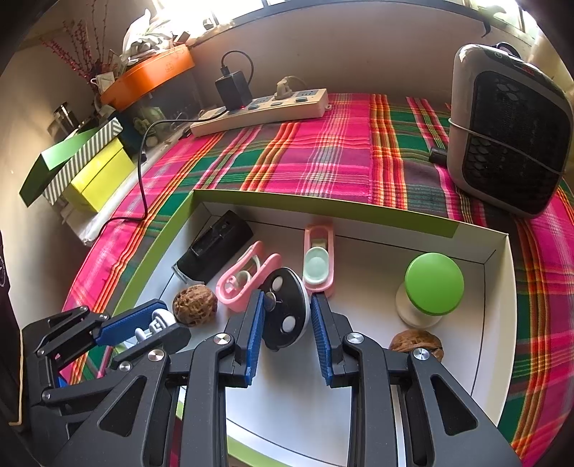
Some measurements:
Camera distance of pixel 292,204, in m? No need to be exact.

About 0.15 m from the camera.

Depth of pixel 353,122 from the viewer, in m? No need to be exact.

I'd estimate 0.25 m.

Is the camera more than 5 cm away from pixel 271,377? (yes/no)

Yes.

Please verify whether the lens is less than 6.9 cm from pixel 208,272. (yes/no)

No.

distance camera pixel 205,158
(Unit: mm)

Around 294 mm.

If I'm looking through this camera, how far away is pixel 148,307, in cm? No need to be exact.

Its depth is about 12 cm.

